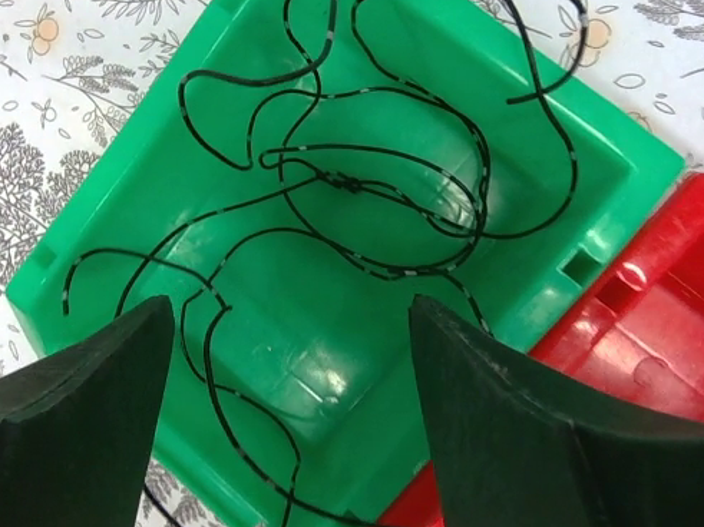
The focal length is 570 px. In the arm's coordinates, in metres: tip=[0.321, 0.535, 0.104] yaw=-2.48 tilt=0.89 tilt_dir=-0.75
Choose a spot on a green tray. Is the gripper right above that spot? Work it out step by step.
Green tray: at (313, 338)
Where the gripper would land: (329, 285)
Gap right in the picture: about -0.007 m
Gap up in the picture: about -0.021 m
Picture right, in the arm's axes = (cos(yaw), sin(yaw)) = (cos(-2.48), sin(-2.48)) = (-0.789, -0.614)
Picture up, in the arm's axes = (-sin(yaw), cos(yaw)) = (0.614, -0.789)
Move = gap right * picture right + gap up * picture up = -0.007 * (-0.789, -0.614) + (-0.021) * (0.614, -0.789) = (-0.007, 0.021) m
Target = tip + move = (0.321, 0.535) + (-0.007, 0.021) = (0.314, 0.556) m
Distance to move = sqrt((-0.007)^2 + 0.021^2) = 0.022 m
Lined up (within 0.02 m)? 0.022 >= 0.02, so no
